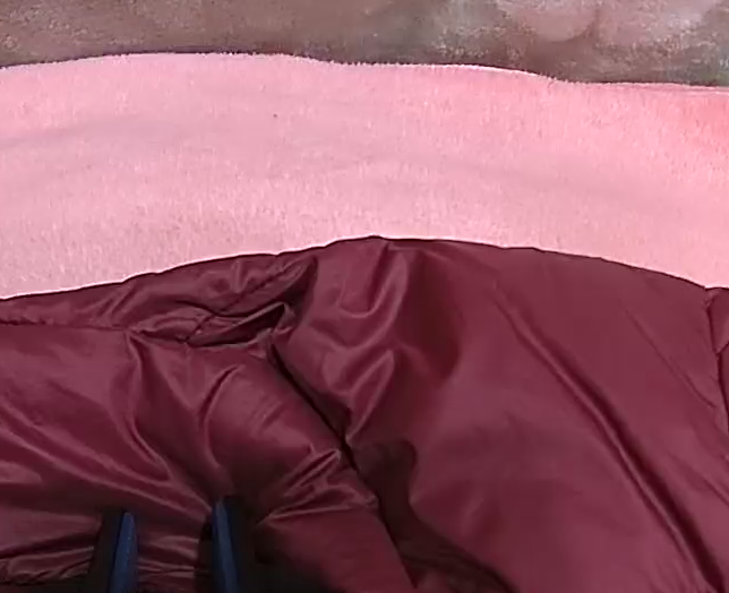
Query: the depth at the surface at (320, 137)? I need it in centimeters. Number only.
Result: 18.9
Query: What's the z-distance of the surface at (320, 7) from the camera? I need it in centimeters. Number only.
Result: 21.6
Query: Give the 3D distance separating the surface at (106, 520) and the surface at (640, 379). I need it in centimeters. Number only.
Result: 9.4
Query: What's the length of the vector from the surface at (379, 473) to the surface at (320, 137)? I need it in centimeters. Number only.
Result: 10.6
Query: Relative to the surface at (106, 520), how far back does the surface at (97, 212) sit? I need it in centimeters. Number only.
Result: 6.0
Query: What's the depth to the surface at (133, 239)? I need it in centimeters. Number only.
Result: 15.5
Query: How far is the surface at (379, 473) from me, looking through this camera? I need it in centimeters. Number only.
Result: 11.3
